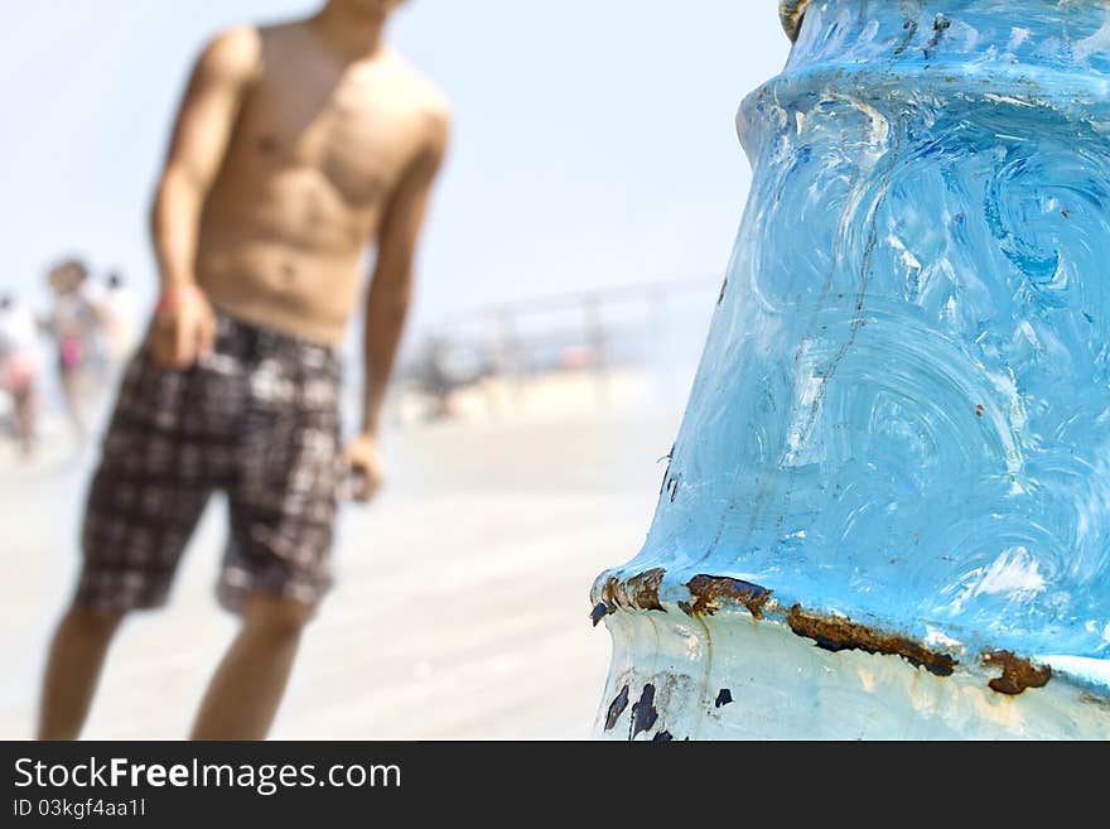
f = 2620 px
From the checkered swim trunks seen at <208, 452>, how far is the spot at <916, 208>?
Roughly 6.9 ft.

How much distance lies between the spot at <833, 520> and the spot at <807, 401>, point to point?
Roughly 0.4 ft.

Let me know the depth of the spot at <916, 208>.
Roughly 8.7 ft.

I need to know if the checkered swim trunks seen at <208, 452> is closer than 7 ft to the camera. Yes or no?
No.

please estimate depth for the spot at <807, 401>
Roughly 8.7 ft.

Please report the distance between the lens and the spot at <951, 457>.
Roughly 8.5 ft.

